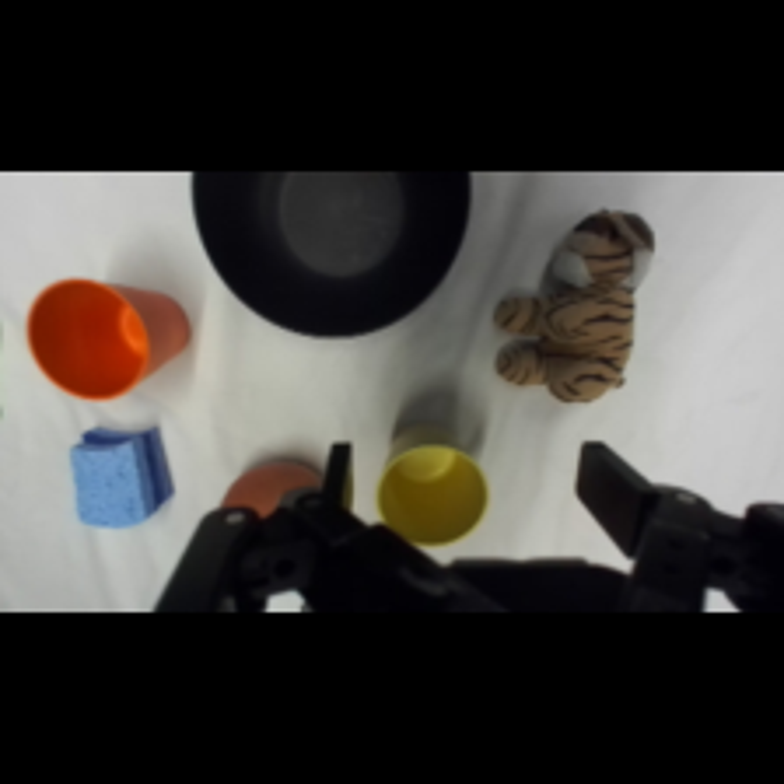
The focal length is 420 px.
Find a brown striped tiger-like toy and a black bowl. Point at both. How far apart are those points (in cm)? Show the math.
Brown striped tiger-like toy: at (582, 330), depth ≈ 28.2 cm
Black bowl: at (323, 253), depth ≈ 33.0 cm
Offset across the image ≈ 19.2 cm
Depth offset = 33.0 - 28.2 = 4.8 cm
Straight-line distance = √(offset across the image² + depth offset²) = √(19.2² + 4.8²) = 19.8 cm
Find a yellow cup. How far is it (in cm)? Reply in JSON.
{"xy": [432, 495], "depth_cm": 35.5}
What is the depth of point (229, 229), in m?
0.292
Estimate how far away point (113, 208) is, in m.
0.328
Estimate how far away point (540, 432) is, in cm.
36.7
